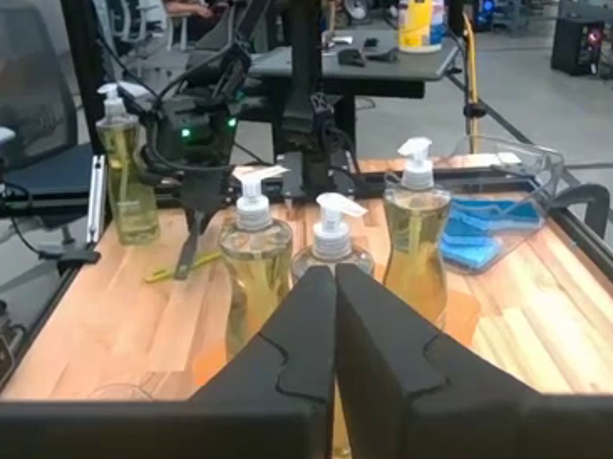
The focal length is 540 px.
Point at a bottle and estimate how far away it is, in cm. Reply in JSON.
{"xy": [133, 205], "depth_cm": 84.1}
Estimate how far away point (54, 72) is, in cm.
216.2
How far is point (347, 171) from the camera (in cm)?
96.8
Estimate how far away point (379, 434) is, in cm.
7.4
